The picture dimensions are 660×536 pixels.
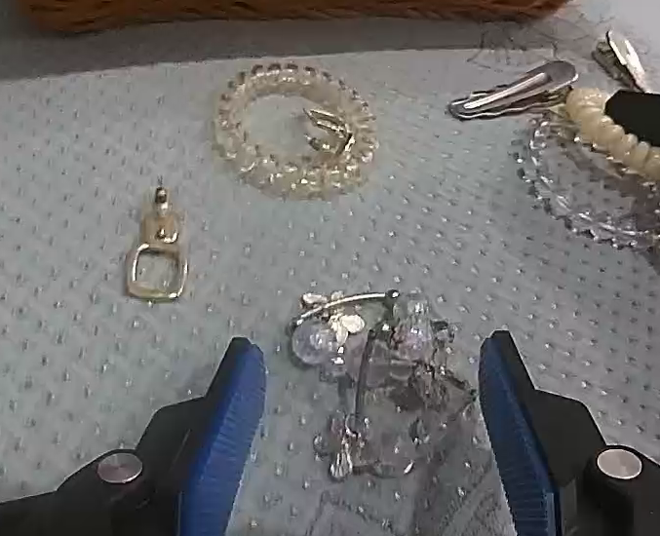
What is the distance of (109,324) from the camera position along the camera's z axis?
0.130m

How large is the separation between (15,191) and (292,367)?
0.292 ft

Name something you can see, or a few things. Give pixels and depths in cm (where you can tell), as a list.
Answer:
- clear bead bracelet (601, 204)
- clear crystal hair ornament (377, 389)
- gold pendant (158, 252): 14.4 cm
- pale yellow bead bracelet (296, 131)

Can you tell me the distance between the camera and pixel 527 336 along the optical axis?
0.148 meters

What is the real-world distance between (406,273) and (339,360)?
3.2 cm

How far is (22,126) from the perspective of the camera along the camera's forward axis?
161 millimetres

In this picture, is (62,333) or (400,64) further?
(400,64)

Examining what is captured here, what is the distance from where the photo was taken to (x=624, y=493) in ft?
0.219

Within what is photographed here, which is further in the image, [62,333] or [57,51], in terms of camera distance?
[57,51]

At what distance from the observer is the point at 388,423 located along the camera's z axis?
128mm

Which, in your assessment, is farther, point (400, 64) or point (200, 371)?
point (400, 64)

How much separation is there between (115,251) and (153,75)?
0.072 meters

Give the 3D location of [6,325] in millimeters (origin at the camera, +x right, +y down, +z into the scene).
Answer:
(-75, 15, 125)

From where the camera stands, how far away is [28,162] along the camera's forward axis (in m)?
0.153

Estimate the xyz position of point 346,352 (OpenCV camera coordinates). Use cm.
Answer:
(0.4, 1.9, 13.7)

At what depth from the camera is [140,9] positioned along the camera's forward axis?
18.9cm

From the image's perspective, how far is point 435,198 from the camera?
17.2cm

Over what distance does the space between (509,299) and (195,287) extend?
0.265 feet
